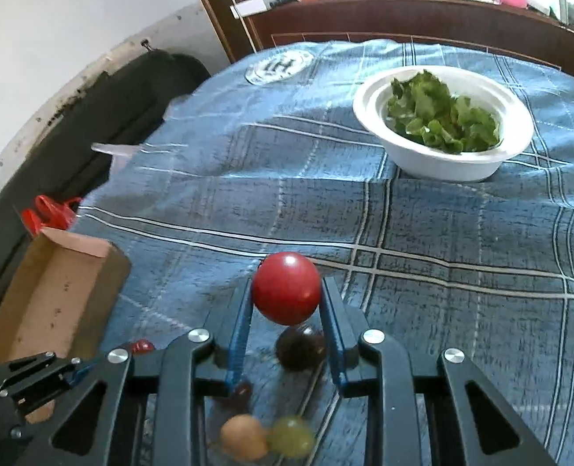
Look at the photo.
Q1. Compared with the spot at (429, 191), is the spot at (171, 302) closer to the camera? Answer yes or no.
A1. no

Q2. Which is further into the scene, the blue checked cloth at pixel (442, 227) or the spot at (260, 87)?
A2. the spot at (260, 87)

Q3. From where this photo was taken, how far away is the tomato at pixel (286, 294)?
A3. 10.7 centimetres

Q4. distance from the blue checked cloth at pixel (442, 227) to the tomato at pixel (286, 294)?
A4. 12.5 centimetres

